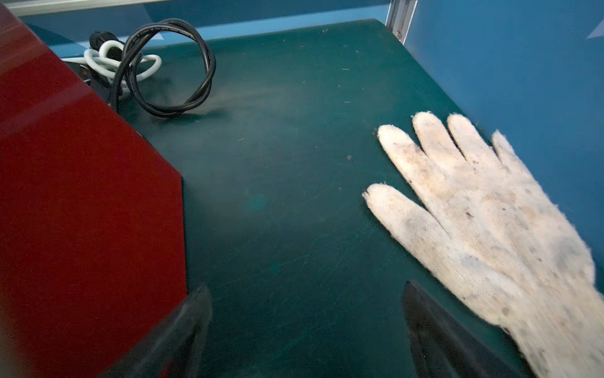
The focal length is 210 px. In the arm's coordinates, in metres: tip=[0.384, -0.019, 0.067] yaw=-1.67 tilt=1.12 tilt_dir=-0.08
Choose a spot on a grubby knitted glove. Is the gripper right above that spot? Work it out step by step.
Grubby knitted glove: pixel (473, 212)
Spot straight below the gripper: (305, 324)
Error right in the image ≈ 0.142 m
Error up in the image ≈ 0.074 m
Image right, in the arm's axes = (cos(yaw), sin(yaw)) = (cos(-1.67), sin(-1.67)) = (-0.099, -0.995)
Image up, in the arm's axes = (-sin(yaw), cos(yaw)) = (0.995, -0.099)
Move = error right × image right + error up × image up = 0.142 × (-0.099, -0.995) + 0.074 × (0.995, -0.099) = (0.060, -0.149) m
New position = tip + move = (0.384, -0.019) + (0.060, -0.149) = (0.444, -0.168) m
Distance to move = √(0.060² + (-0.149)²) = 0.161 m
Lined up (within 0.02 m)? 0.161 ≥ 0.02, so no
